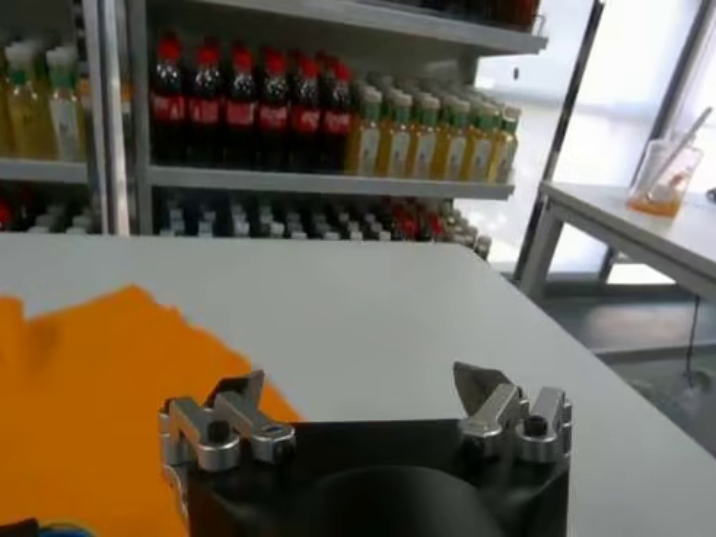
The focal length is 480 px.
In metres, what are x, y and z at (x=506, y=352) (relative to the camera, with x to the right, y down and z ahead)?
(0.134, 0.076, 0.437)

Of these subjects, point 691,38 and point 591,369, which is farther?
point 691,38

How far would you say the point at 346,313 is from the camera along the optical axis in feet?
1.490

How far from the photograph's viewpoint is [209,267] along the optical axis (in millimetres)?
490

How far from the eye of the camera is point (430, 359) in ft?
1.337

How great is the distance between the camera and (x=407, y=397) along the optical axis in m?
0.361

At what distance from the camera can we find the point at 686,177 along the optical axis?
0.960 meters

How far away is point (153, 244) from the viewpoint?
0.512 metres

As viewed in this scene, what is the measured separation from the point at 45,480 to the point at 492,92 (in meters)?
1.585

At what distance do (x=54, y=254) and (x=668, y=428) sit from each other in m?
0.558

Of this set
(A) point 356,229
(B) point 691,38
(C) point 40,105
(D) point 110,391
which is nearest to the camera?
(D) point 110,391

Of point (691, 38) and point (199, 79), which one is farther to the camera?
point (691, 38)

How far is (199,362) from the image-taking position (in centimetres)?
35.7

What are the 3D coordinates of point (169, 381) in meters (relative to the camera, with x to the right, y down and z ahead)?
(-0.132, 0.079, 0.334)

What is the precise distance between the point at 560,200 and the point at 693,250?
312 millimetres

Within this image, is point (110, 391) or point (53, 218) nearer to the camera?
point (110, 391)

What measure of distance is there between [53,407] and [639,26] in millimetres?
2236

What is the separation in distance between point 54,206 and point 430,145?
0.888m

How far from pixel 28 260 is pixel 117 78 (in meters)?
0.492

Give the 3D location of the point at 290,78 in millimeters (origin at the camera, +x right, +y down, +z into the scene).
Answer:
(-144, -405, 1031)

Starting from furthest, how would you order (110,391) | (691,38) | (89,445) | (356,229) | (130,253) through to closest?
(691,38) > (356,229) > (130,253) > (110,391) > (89,445)

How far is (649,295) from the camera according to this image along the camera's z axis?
257.9cm

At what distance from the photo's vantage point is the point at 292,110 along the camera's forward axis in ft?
3.408
